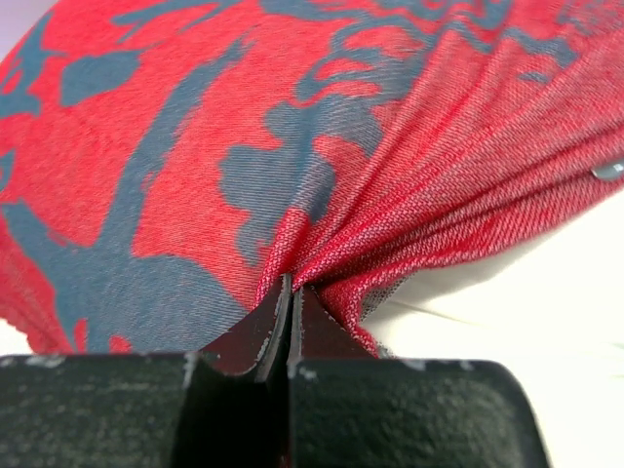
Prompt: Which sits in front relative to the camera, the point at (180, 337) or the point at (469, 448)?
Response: the point at (469, 448)

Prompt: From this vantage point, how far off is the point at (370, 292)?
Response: about 5.9 inches

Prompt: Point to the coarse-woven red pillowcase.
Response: (186, 146)

